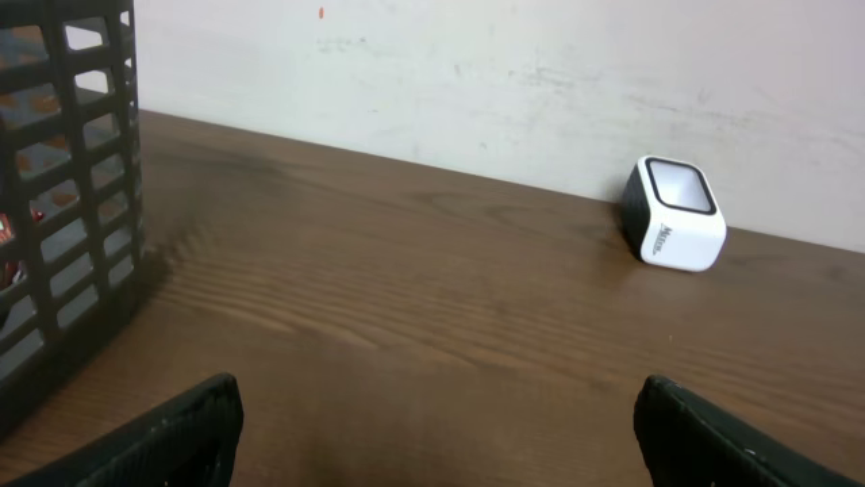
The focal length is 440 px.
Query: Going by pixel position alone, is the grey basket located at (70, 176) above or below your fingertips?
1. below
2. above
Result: 2
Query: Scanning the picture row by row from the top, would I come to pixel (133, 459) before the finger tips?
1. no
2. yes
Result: 1
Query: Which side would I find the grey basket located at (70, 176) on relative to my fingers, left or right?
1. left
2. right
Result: 1
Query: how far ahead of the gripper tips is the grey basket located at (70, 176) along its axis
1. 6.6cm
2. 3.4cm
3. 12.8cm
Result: 3
